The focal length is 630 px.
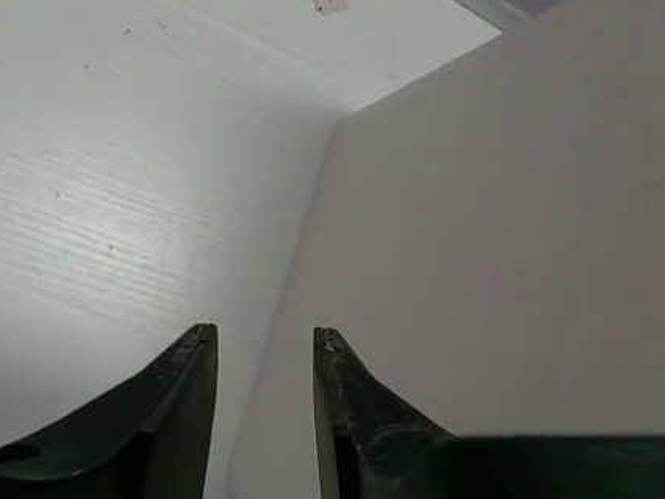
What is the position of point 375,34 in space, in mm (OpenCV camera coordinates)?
(29, -150, 444)

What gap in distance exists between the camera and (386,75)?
44.6 centimetres

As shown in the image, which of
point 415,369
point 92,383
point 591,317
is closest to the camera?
point 591,317

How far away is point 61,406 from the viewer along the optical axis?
336mm

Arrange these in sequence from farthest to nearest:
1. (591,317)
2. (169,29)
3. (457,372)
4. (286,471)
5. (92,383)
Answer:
1. (169,29)
2. (92,383)
3. (286,471)
4. (457,372)
5. (591,317)

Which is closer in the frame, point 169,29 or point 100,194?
point 100,194

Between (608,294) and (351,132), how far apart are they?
0.231 metres

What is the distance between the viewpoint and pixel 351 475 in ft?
0.203

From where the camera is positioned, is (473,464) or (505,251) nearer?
(473,464)

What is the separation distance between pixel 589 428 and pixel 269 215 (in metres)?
0.257

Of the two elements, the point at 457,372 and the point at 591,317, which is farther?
the point at 457,372

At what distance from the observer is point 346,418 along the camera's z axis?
0.290ft

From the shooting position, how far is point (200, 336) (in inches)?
5.15

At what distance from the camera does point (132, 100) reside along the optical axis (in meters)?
0.364

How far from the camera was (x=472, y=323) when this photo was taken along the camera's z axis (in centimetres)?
23.6

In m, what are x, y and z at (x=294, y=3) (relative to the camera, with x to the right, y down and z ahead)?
(-0.026, -0.162, 0.416)

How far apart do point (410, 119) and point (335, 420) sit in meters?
0.261

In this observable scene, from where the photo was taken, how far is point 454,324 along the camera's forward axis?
0.245 meters

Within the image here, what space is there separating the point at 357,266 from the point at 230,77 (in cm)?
15.5

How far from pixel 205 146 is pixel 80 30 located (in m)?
0.097

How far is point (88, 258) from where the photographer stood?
347mm

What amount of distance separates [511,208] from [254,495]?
0.706ft

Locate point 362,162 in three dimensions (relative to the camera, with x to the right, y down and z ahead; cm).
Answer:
(1.7, -5.0, 36.4)
